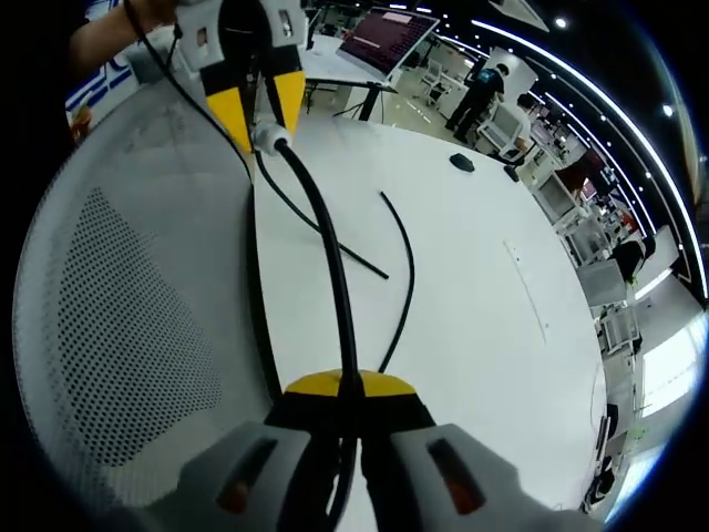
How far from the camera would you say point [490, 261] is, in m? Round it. 0.45 m
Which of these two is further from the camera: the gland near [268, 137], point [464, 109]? point [464, 109]
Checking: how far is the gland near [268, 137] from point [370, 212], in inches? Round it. 12 in
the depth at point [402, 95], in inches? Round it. 131 in
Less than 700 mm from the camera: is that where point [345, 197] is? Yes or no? yes
